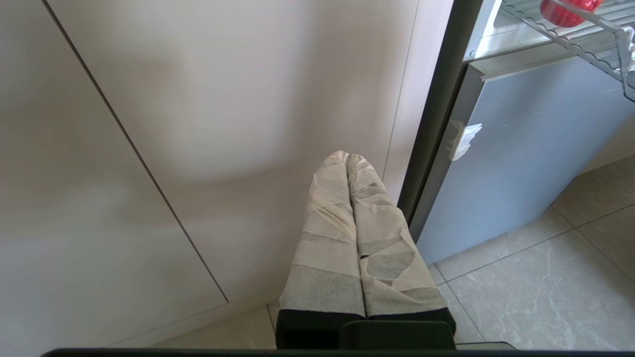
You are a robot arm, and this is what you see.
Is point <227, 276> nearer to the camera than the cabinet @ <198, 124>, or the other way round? the cabinet @ <198, 124>
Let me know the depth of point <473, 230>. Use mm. roughly 1038 mm
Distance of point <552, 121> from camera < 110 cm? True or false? true
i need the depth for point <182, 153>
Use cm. roughly 49.9 cm
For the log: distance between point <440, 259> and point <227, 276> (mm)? roughly 717 mm
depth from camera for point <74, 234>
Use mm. roughly 526 mm
